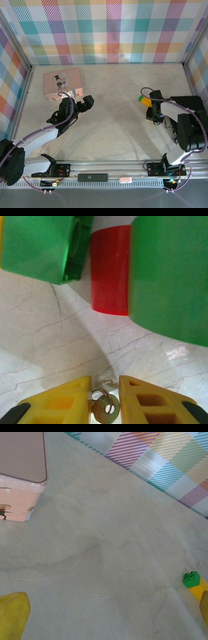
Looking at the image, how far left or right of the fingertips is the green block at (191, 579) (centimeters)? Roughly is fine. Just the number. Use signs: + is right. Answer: 19
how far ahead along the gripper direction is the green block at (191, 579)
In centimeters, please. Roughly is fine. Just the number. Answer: 25
